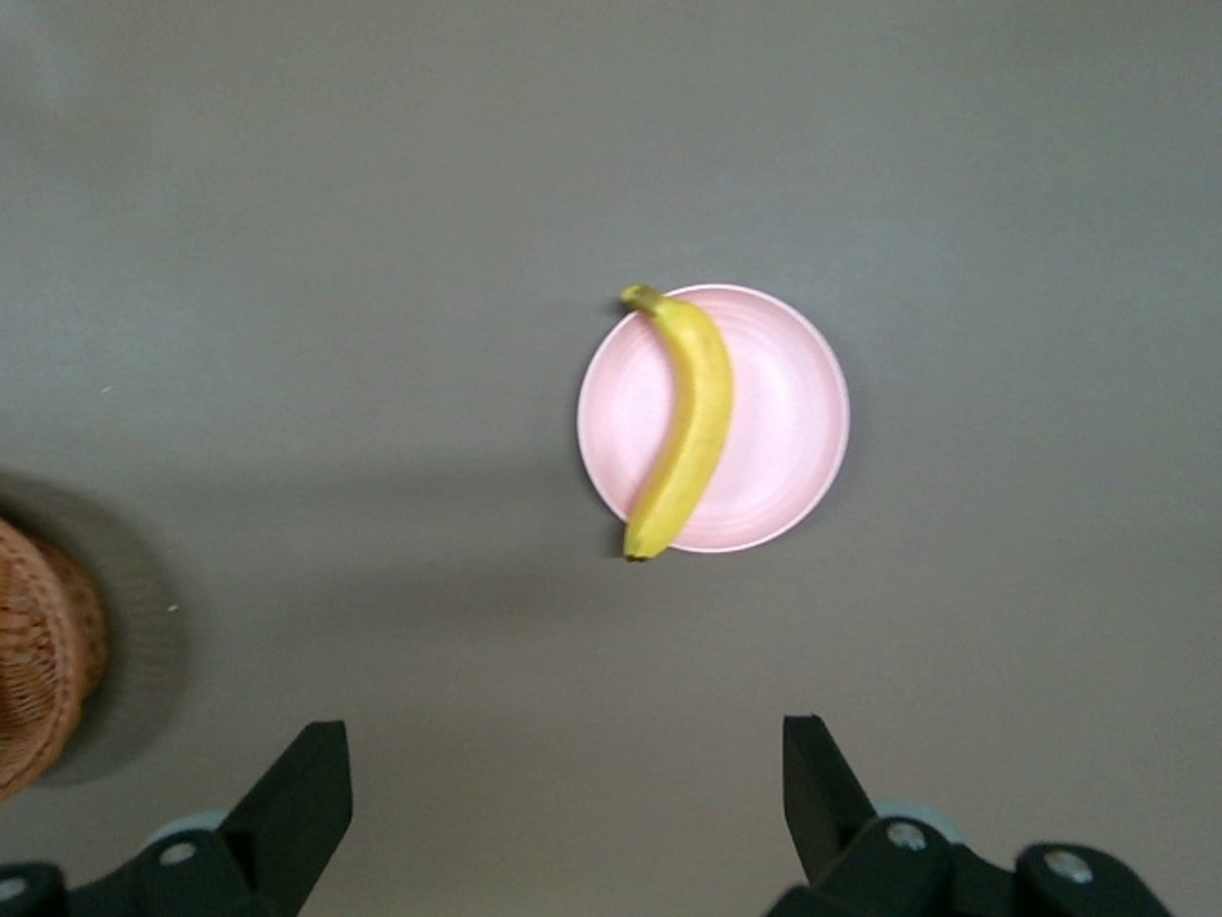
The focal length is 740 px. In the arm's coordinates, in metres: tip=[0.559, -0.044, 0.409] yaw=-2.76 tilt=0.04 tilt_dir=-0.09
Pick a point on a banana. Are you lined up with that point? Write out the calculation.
Banana: pixel (684, 467)
Spot straight below the gripper: (614, 489)
Offset right in the image ~ 0.050 m
Offset up in the image ~ 0.020 m
Image right, in the arm's axes = (cos(yaw), sin(yaw)) = (cos(-2.76), sin(-2.76)) = (-0.928, -0.372)
Image up, in the arm's axes = (-sin(yaw), cos(yaw)) = (0.372, -0.928)
Move = offset right * image right + offset up * image up = 0.050 * (-0.928, -0.372) + 0.020 * (0.372, -0.928) = (-0.039, -0.037) m
Goal = tip + move = (0.559, -0.044) + (-0.039, -0.037) = (0.520, -0.081) m
Distance to move = sqrt((-0.039)**2 + (-0.037)**2) = 0.054 m
Lined up (within 0.02 m)? 0.054 >= 0.02, so no
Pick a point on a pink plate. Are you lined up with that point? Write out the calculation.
Pink plate: pixel (787, 440)
Spot straight below the gripper: (614, 489)
Offset right in the image ~ 0.131 m
Offset up in the image ~ 0.035 m
Image right, in the arm's axes = (cos(yaw), sin(yaw)) = (cos(-2.76), sin(-2.76)) = (-0.928, -0.372)
Image up, in the arm's axes = (-sin(yaw), cos(yaw)) = (0.372, -0.928)
Move = offset right * image right + offset up * image up = 0.131 * (-0.928, -0.372) + 0.035 * (0.372, -0.928) = (-0.109, -0.081) m
Goal = tip + move = (0.559, -0.044) + (-0.109, -0.081) = (0.450, -0.125) m
Distance to move = sqrt((-0.109)**2 + (-0.081)**2) = 0.136 m
Lined up (within 0.02 m)? 0.136 >= 0.02, so no
